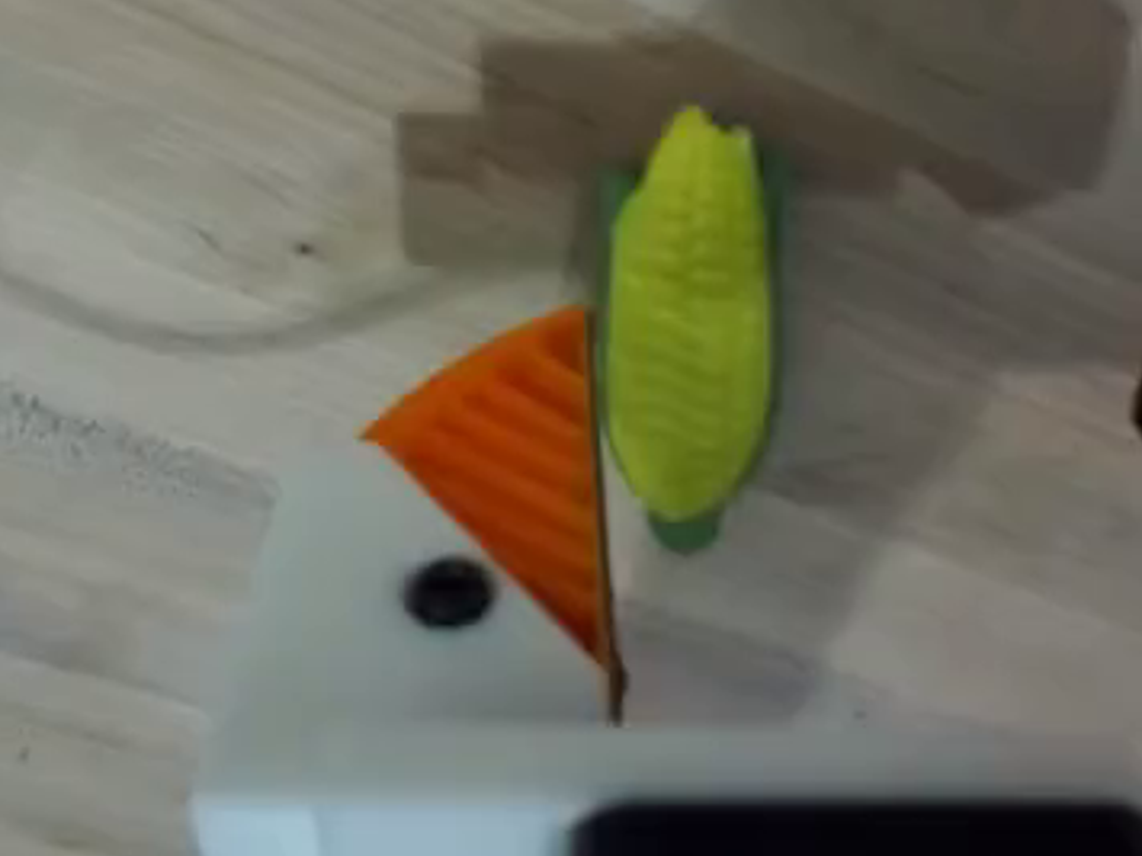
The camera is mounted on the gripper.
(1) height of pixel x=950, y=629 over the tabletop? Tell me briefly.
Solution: Its height is 0.0 cm.
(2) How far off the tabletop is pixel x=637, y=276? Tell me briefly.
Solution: Its height is 2.3 cm.
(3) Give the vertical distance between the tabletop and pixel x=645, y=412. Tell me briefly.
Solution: Its height is 2.8 cm.
